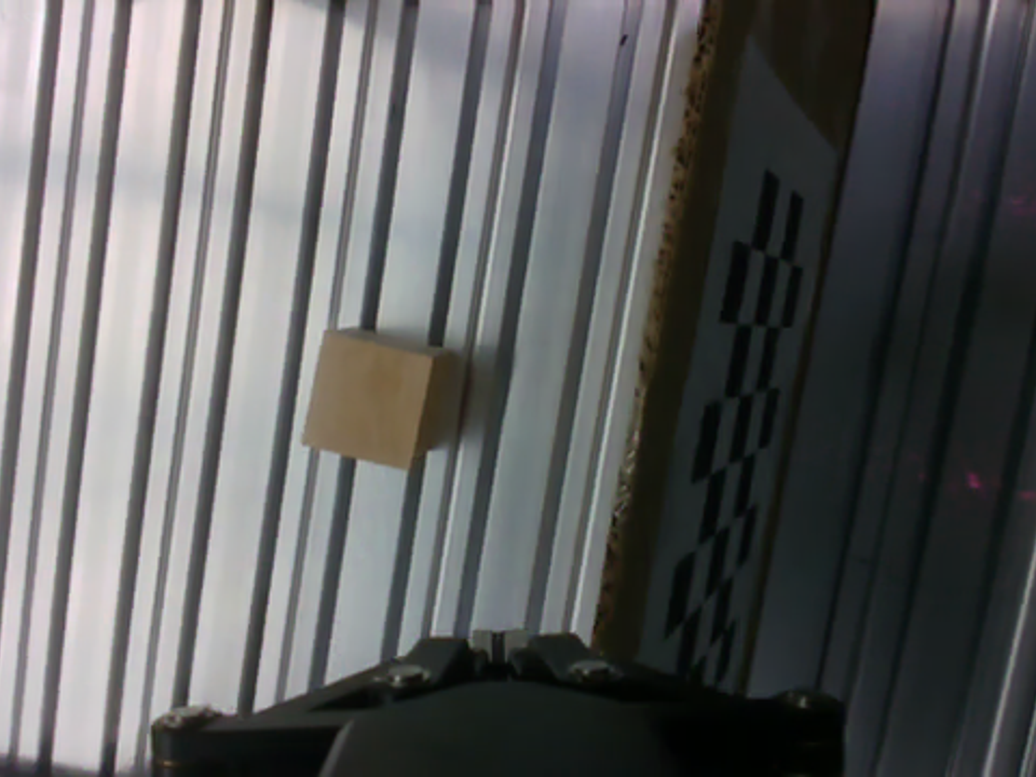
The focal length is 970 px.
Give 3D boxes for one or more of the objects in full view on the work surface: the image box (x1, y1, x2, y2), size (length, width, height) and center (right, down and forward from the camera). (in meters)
- cardboard box: [304, 330, 460, 468], [0.067, 0.063, 0.060], [-0.069, 0.003, 0.522] m

